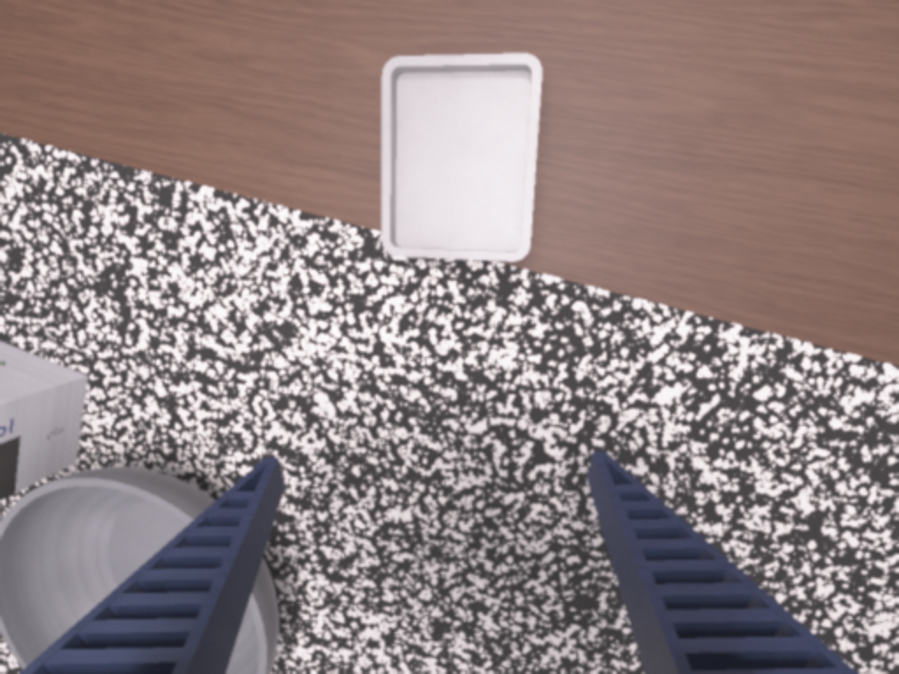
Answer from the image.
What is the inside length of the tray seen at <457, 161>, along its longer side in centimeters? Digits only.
6

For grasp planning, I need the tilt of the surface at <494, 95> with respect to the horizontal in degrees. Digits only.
0

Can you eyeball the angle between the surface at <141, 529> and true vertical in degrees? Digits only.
90

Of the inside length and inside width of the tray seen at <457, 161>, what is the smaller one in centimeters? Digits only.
5

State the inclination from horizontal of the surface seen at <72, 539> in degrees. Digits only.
36

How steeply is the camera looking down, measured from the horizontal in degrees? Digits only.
74

